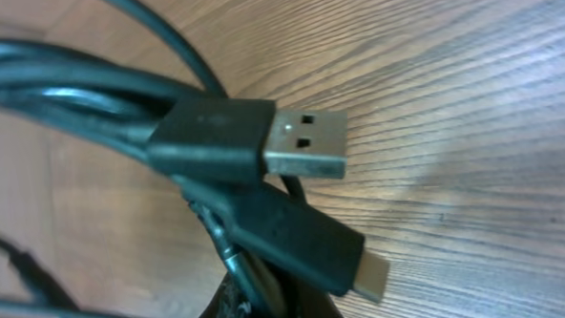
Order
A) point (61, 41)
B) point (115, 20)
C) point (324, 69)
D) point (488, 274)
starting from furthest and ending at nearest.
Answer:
point (61, 41)
point (115, 20)
point (324, 69)
point (488, 274)

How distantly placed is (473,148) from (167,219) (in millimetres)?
385

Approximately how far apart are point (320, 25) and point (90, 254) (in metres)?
0.627

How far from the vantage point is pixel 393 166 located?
0.794ft

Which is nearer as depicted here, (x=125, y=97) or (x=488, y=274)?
(x=125, y=97)

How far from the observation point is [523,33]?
0.188 meters

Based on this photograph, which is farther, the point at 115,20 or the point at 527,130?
the point at 115,20

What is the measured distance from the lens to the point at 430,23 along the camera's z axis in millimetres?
219

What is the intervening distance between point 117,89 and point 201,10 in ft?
1.118

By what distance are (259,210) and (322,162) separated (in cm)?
1.9

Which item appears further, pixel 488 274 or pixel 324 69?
pixel 324 69

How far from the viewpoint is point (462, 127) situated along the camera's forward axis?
212mm

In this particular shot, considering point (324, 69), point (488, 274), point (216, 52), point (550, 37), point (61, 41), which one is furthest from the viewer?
point (61, 41)

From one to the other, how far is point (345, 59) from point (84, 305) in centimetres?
72.9

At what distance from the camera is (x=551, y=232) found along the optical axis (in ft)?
0.613

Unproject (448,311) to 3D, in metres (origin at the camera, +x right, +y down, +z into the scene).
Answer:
(0.121, 0.111, 0.225)

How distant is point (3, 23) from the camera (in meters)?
0.706

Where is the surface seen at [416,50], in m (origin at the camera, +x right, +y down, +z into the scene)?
(0.099, -0.081, 0.226)

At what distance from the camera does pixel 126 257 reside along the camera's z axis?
20.61 inches

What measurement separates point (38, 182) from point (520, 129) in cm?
94.7

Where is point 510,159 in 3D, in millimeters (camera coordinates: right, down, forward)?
(146, 0, 196)

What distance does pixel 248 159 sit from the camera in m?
0.062

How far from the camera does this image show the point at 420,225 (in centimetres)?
23.3
